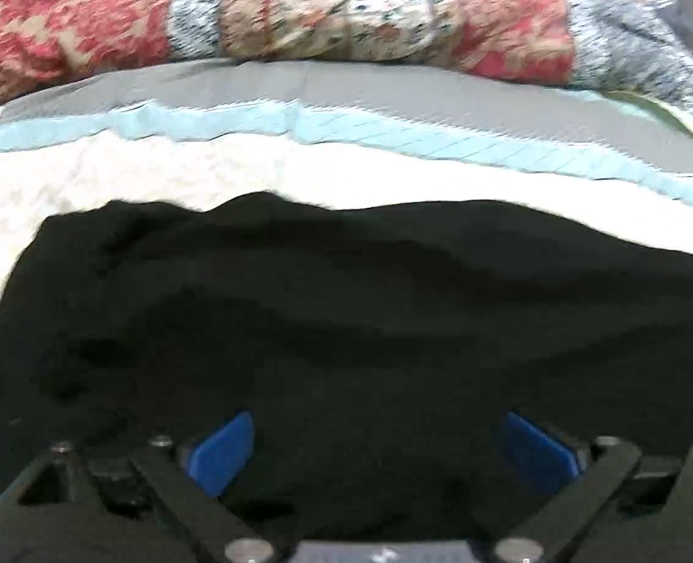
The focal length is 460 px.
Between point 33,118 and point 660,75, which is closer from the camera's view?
point 33,118

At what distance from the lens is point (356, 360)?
20.3cm

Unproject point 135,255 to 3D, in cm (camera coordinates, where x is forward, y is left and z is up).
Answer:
(22.8, 11.4, 1.5)

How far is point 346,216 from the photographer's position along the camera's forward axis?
27.3cm

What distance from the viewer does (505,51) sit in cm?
62.5

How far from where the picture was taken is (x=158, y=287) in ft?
0.664

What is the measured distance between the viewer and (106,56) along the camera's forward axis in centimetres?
54.6

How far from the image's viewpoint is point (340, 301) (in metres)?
0.229

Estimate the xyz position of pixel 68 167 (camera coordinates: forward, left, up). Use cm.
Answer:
(36.3, 26.2, 11.0)

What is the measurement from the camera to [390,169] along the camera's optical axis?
400 mm

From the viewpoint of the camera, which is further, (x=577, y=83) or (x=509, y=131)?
(x=577, y=83)

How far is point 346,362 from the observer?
20.1 cm

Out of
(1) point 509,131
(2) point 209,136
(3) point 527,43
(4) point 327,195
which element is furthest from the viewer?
(3) point 527,43

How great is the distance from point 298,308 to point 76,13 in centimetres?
67.8

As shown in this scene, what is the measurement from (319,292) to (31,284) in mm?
151

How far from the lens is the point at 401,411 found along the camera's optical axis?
7.30 inches

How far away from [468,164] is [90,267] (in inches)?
13.83

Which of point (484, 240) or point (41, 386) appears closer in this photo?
point (41, 386)

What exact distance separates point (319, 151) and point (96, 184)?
201 millimetres

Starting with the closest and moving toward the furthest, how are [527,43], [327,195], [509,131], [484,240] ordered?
[484,240] → [327,195] → [509,131] → [527,43]

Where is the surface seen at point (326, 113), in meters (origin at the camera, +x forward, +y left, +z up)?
(0.475, 0.024, 0.183)

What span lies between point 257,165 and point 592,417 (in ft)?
1.030

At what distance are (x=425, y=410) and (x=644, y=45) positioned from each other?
2.894 ft
